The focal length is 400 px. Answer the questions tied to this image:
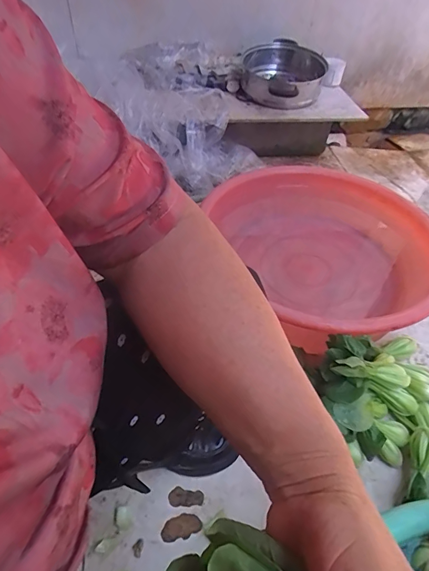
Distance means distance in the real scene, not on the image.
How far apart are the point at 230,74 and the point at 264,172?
420mm

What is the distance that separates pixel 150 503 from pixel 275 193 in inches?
31.90

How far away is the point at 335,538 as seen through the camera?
191mm

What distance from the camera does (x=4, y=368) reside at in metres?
0.195

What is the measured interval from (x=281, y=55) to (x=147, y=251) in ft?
4.254

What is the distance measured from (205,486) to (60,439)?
20.59 inches

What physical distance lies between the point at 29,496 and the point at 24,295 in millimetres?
100

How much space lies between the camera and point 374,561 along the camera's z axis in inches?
7.15

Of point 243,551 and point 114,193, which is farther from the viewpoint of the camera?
point 114,193

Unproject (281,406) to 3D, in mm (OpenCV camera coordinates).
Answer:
(41, 74, 241)

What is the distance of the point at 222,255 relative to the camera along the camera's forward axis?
27.5 cm

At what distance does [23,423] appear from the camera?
0.633 feet

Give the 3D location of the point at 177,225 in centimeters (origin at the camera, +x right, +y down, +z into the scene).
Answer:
(-2.5, -4.1, 27.5)

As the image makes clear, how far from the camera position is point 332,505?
20.4 centimetres

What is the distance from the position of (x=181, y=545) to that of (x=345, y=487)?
0.489 meters

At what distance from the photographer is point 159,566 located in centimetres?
58.2

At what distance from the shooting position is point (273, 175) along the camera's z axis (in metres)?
1.126

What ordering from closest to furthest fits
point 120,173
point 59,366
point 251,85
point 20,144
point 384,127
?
1. point 20,144
2. point 59,366
3. point 120,173
4. point 251,85
5. point 384,127

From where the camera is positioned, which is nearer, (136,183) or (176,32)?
(136,183)

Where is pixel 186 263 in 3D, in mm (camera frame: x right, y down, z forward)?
(-19, -14, 265)

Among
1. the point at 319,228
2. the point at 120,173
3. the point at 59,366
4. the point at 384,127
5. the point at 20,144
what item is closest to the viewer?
the point at 20,144

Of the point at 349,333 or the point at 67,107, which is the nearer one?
the point at 67,107

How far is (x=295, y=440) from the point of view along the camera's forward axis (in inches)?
9.25
